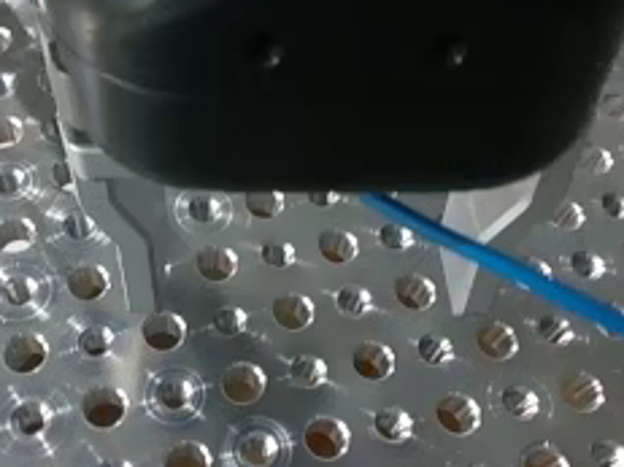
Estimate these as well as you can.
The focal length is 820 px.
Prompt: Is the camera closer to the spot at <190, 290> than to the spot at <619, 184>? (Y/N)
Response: Y.

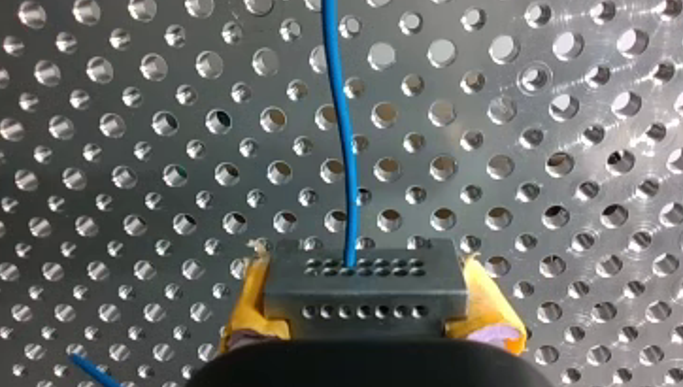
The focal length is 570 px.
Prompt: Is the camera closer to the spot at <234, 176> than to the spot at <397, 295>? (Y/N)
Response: N.

